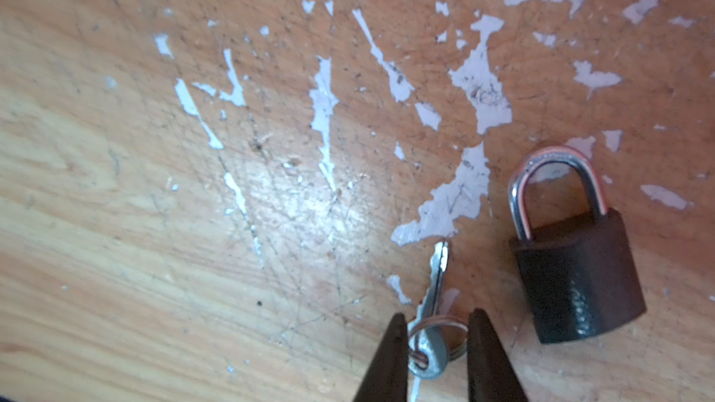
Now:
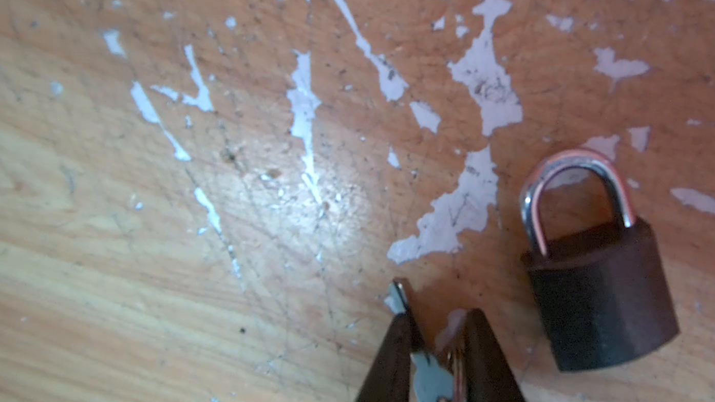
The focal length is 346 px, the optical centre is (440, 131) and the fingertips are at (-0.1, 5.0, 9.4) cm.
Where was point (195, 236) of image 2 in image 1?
[223, 216]
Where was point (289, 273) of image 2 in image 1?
[304, 251]
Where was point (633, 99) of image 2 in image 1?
[607, 106]
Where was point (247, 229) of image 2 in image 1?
[269, 211]
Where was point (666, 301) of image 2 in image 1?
[635, 282]
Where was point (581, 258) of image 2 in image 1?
[559, 240]
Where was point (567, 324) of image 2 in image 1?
[547, 299]
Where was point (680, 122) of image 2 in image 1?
[648, 127]
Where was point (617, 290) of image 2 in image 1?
[590, 269]
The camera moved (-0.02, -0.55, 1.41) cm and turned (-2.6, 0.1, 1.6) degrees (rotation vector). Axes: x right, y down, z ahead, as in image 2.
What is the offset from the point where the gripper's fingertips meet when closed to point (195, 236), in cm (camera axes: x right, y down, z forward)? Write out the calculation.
Same point in image 1: (223, 216)
Lens distortion: small
Corrected for the turn = (223, 216) rotated by (2.6, -0.1, -1.6) degrees = (227, 206)
Shift in x = 227 − 195 = 32 px
Pixels from centre = 227 − 440 = -213 px
Depth = (focal length × move right − pixels from centre × move ahead) ÷ shift = (346 × (-0.02) − (-213) × 1.41) ÷ 32 = (-6.92 − (-300.33)) ÷ 32 = 293.41 ÷ 32 = 9.2 cm
Right of the camera ≈ -6.5 cm
Down from the camera ≈ 2.6 cm
Offset = (right, down, depth) − fingertips = (-6.5, 2.6, 9.2) − (-0.1, 5.0, 9.4) = (-6.4, -2.4, -0.2) cm
If I closed now, would that point be between the fingertips? no
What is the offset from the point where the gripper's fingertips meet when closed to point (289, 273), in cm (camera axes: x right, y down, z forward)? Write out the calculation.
Same point in image 1: (304, 251)
Lens distortion: small
Corrected for the turn = (304, 251) rotated by (2.6, -0.1, -1.6) degrees = (308, 237)
Shift in y = 237 − 273 = -36 px
Pixels from centre = 237 − 131 = 106 px
Depth = (focal length × move down − pixels from centre × move ahead) ÷ shift = (346 × (-0.55) − 106 × 1.41) ÷ (-36) = (-190.3 − 149.46) ÷ (-36) = -339.76 ÷ (-36) = 9.4 cm
Right of the camera ≈ -4.1 cm
Down from the camera ≈ 3.6 cm
Offset = (right, down, depth) − fingertips = (-4.1, 3.6, 9.4) − (-0.1, 5.0, 9.4) = (-4.0, -1.4, 0.0) cm
If I closed now, would that point be between the fingertips? maybe
